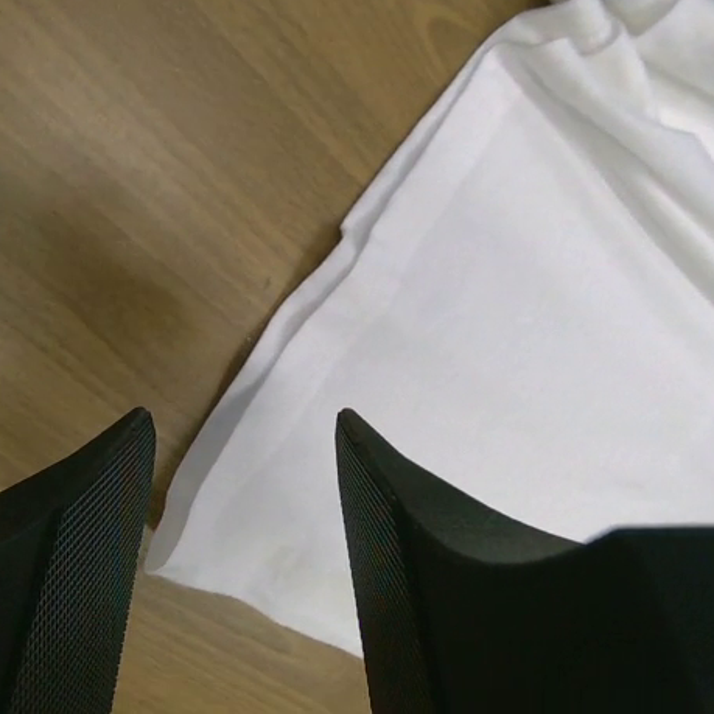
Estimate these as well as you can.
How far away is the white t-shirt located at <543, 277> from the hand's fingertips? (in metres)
0.156
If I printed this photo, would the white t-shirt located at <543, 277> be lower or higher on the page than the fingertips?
higher
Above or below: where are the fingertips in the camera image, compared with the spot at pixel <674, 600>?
above
